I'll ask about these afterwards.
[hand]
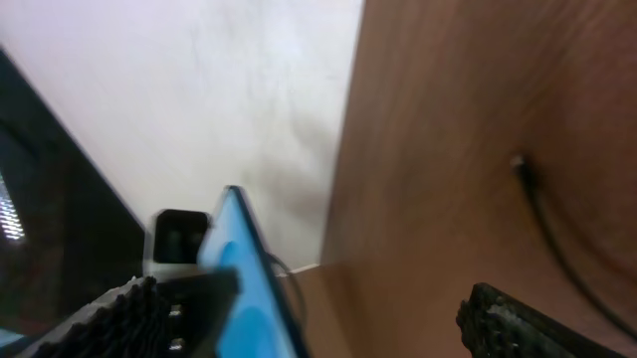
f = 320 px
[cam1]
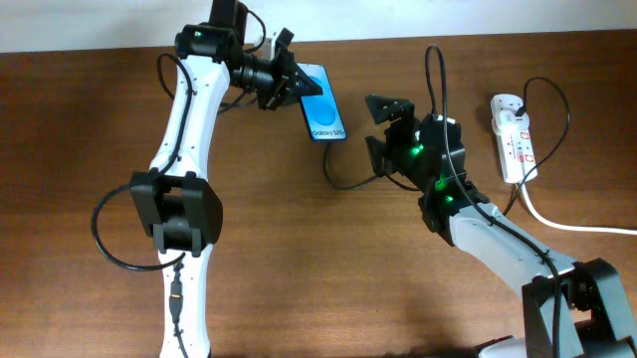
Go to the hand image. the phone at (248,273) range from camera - 0.180 metres
